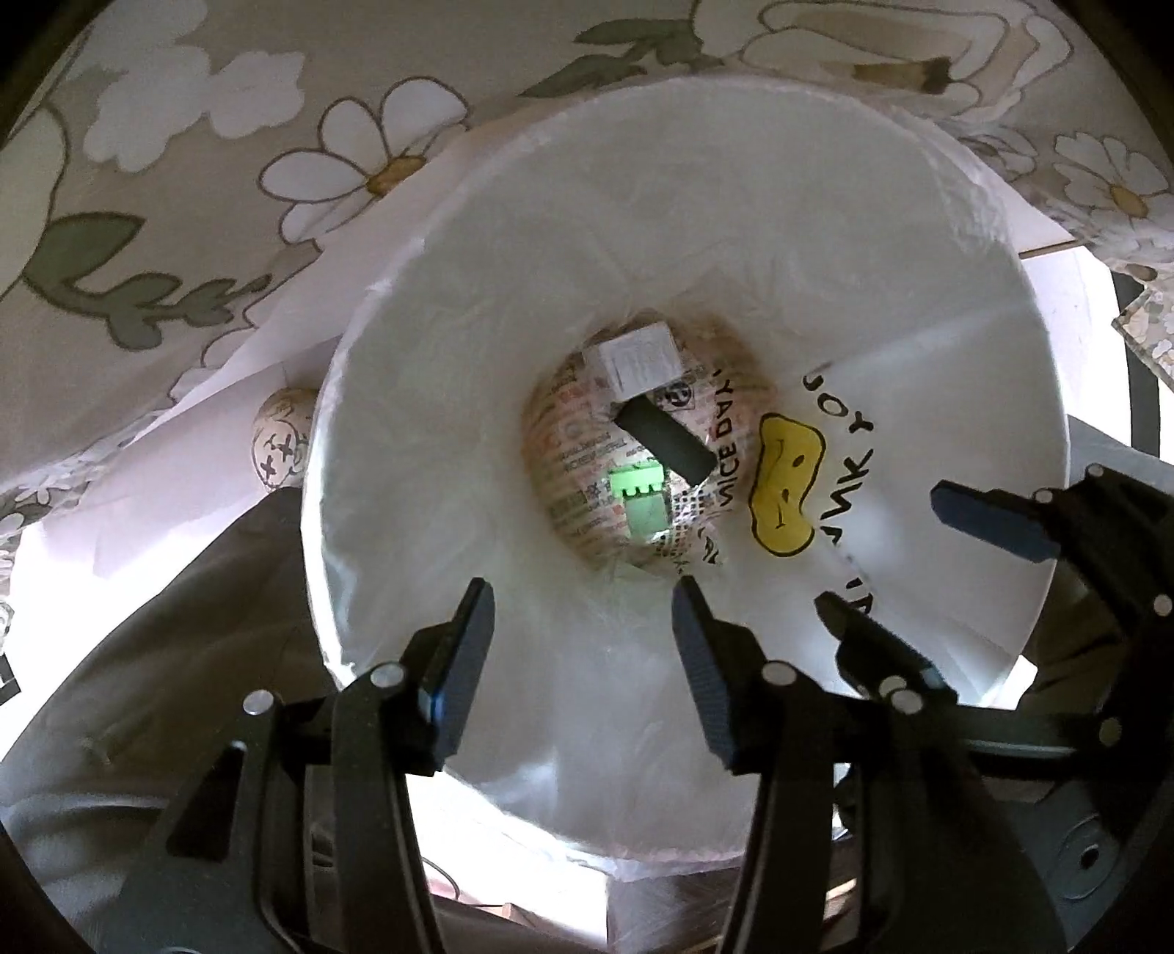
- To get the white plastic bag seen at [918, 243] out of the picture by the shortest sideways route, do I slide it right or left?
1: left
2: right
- 2
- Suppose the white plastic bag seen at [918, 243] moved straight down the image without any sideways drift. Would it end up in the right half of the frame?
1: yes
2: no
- 1
